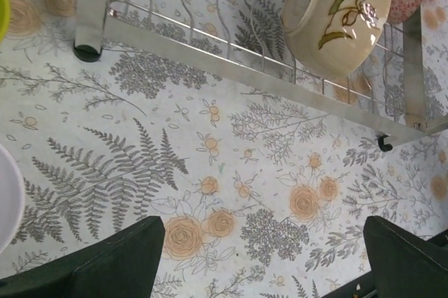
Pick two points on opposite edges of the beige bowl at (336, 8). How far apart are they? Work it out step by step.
Real size ≈ 9.1 cm
Edges: (284, 28), (382, 28)
Size in pixels = 382 − 284 = 98 px
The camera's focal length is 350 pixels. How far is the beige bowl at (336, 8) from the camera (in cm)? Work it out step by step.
Distance = focal length × real size ÷ size in pixels = 350 × 9.1 ÷ 98 = 32.5 cm
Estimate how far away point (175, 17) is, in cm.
36.2
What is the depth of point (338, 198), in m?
0.431
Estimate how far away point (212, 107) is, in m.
0.365
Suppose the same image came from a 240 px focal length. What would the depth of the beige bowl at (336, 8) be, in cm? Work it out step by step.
Distance = focal length × real size ÷ size in pixels = 240 × 9.1 ÷ 98 = 22.3 cm
